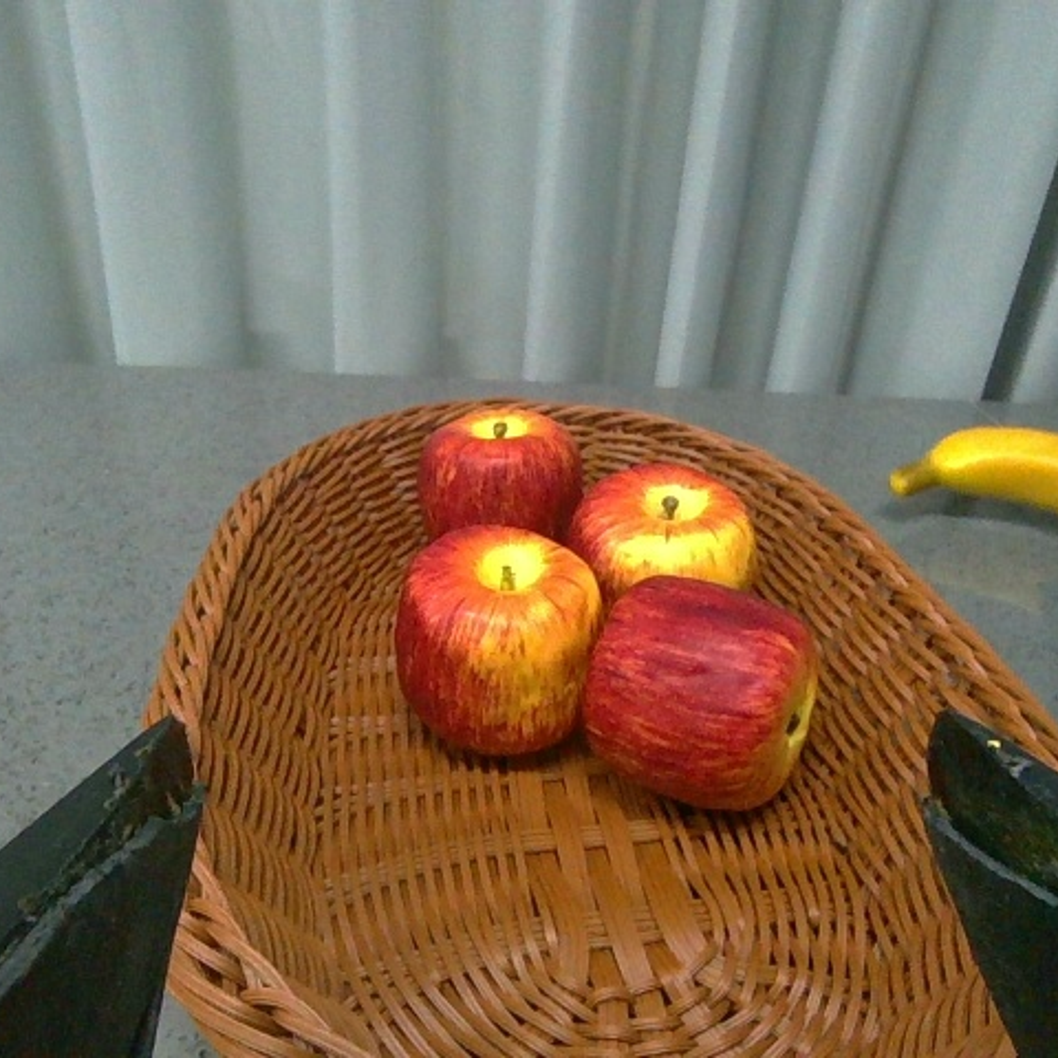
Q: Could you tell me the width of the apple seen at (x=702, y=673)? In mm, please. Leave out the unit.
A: 65
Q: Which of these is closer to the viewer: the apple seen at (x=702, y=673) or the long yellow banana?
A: apple
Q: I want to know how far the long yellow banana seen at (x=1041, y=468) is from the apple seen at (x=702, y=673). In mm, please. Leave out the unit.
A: 309
